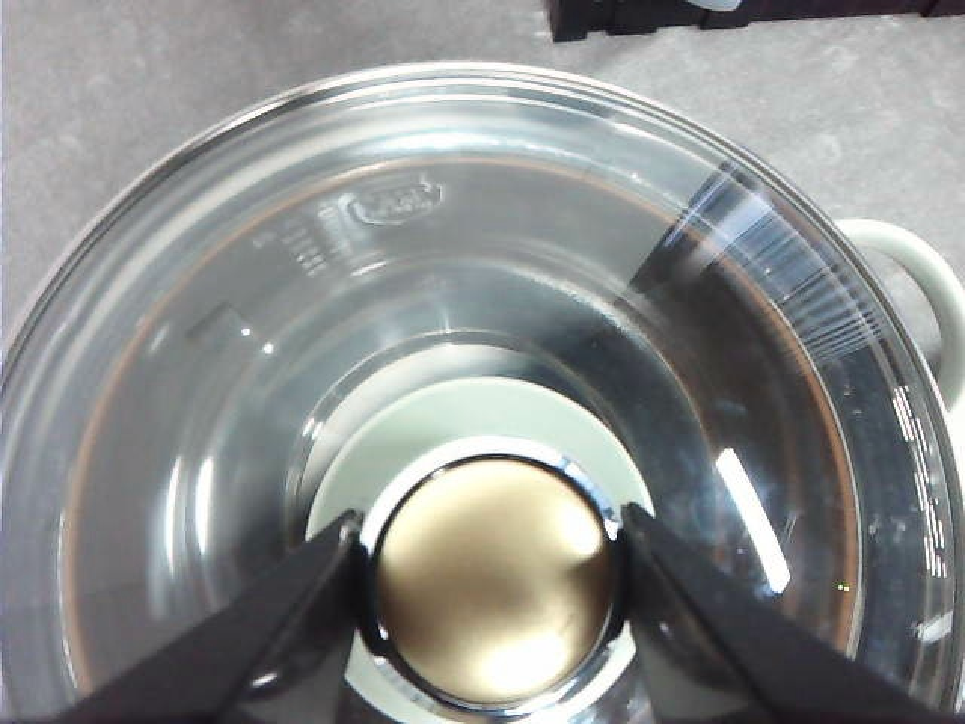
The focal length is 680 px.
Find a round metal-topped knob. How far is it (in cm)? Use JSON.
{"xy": [493, 564], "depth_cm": 11.0}
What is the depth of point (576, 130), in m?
0.184
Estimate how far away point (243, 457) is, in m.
0.232
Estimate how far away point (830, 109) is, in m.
0.342
